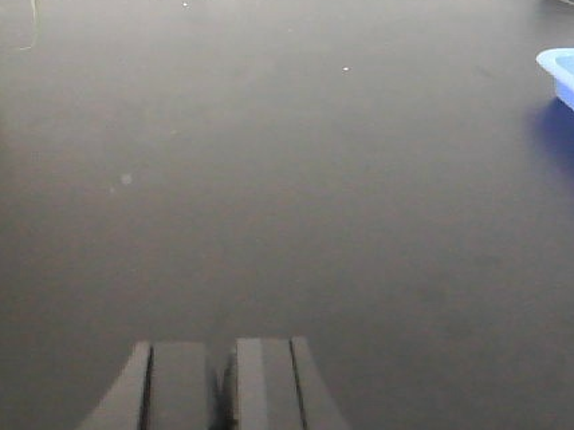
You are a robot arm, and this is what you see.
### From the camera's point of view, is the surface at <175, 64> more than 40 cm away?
Yes

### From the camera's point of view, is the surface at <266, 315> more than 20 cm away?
Yes

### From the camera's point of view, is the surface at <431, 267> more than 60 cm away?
No

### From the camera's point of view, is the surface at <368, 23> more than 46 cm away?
Yes

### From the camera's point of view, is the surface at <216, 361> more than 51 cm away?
No

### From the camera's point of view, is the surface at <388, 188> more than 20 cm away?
Yes

